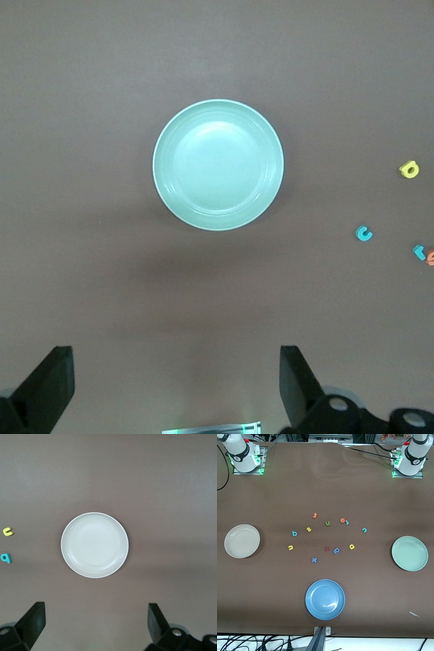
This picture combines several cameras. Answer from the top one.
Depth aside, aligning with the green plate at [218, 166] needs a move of 0.038 m right and 0.114 m up.
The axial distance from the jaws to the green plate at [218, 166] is 0.394 m.
